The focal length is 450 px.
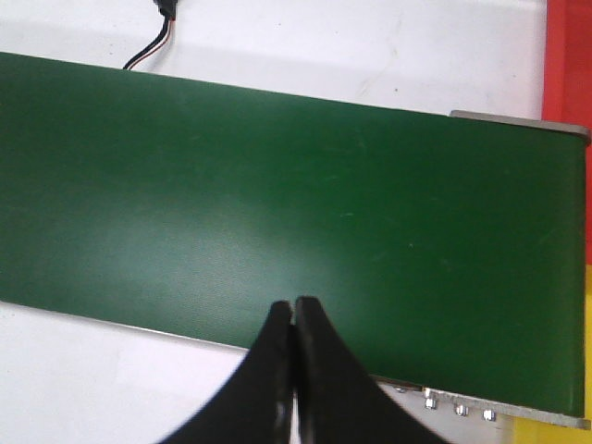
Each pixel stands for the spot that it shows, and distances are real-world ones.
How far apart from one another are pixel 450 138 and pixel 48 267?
23.3cm

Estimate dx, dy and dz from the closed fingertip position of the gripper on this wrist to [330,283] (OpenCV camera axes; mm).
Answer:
(17, 6, 123)

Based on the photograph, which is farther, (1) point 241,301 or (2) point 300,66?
(2) point 300,66

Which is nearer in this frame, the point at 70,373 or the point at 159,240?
the point at 159,240

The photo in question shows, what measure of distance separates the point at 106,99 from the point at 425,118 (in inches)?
7.51

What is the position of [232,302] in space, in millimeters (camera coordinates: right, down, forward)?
(-32, 48, 238)

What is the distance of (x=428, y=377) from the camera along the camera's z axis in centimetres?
22.3

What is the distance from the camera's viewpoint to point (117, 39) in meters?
0.379

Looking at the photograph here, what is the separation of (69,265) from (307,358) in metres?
0.204

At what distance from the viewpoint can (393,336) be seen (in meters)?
0.230

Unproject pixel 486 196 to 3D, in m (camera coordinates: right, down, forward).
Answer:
(0.105, -0.008, 0.250)

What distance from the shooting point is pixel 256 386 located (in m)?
0.075

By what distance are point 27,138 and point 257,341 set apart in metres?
0.246

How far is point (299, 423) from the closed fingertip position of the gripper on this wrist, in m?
0.024

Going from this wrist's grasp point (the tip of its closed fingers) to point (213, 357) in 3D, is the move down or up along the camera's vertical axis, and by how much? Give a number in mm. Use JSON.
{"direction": "down", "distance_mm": 63}

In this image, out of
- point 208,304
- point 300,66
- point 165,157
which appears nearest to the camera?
point 208,304

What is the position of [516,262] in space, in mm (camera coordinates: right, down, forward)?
(116, 26, 239)

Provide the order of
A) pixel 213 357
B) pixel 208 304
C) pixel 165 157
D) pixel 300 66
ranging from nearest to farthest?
1. pixel 208 304
2. pixel 165 157
3. pixel 213 357
4. pixel 300 66

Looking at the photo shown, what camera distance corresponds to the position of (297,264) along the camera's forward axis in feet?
0.798

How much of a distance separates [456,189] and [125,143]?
0.191 meters

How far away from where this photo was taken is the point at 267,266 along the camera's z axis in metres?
0.243

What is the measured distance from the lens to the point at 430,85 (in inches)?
13.90

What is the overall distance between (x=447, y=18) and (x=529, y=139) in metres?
0.162

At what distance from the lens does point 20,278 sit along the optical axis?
9.70 inches

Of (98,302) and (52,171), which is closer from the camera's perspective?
(98,302)

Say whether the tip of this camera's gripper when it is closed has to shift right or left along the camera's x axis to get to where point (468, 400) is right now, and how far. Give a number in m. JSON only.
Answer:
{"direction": "right", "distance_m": 0.081}

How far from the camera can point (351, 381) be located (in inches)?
3.01
